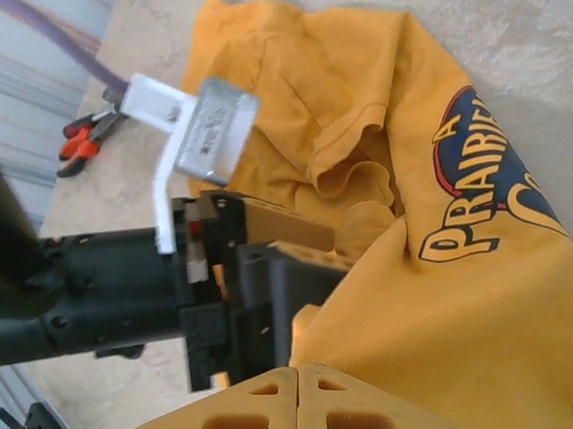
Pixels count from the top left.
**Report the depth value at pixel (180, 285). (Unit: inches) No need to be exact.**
7in

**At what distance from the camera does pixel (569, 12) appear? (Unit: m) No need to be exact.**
0.26m

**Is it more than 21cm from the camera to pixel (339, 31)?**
yes

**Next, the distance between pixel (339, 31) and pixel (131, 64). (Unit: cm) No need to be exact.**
35cm

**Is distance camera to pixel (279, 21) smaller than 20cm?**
no

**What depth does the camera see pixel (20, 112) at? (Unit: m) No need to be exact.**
0.67m

